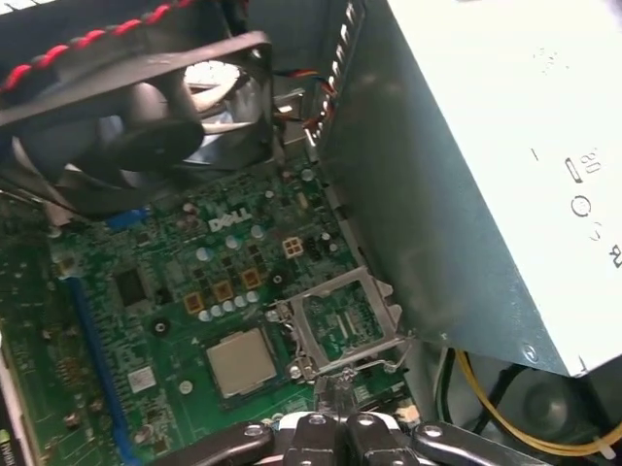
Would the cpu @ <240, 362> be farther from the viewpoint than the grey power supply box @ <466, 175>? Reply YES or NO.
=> YES
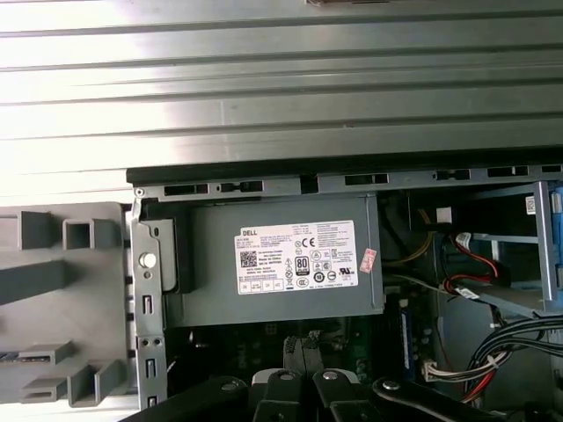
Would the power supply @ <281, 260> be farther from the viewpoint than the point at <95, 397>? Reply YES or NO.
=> NO
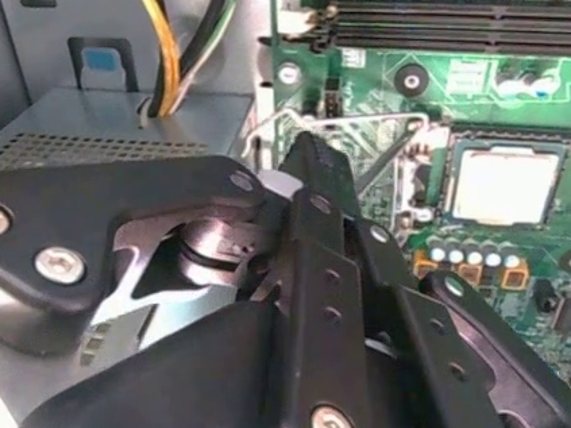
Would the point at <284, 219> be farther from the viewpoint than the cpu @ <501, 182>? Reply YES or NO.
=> NO
